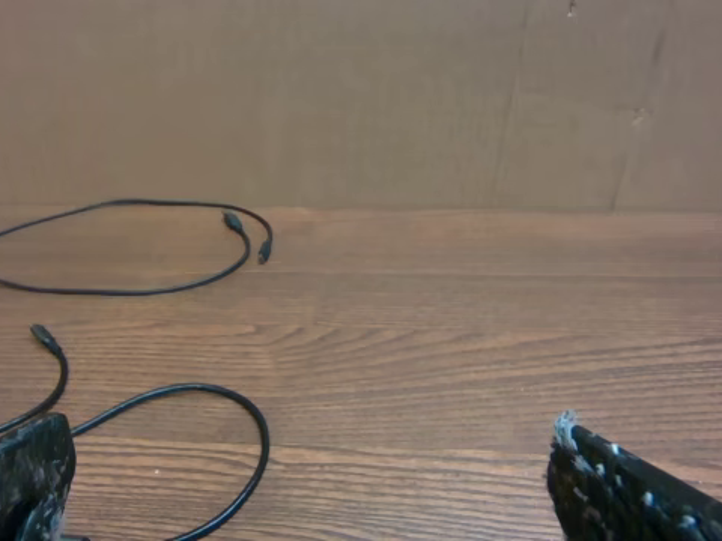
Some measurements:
For the log: distance between the brown wall near 333,90 and pixel 588,298?
Answer:
Best guess: 0.341 m.
farther from camera: the brown wall near 333,90 or pixel 588,298?
Answer:
The brown wall near 333,90 lies farther out.
Quick one: depth of pixel 494,166?
Answer:
0.599 m or so.
By how much does the camera's distance to pixel 279,311 exceed its distance to pixel 387,389?
Answer:
It's 0.078 m farther away.
How far into the scene is pixel 448,465, counting from the camera?
Answer:
Roughly 0.291 m from the viewpoint.
Need depth of pixel 226,29 from the camera.
Answer:
It's about 0.516 m away.
dist pixel 279,311 to pixel 164,151?
Answer:
I get 0.298 m.
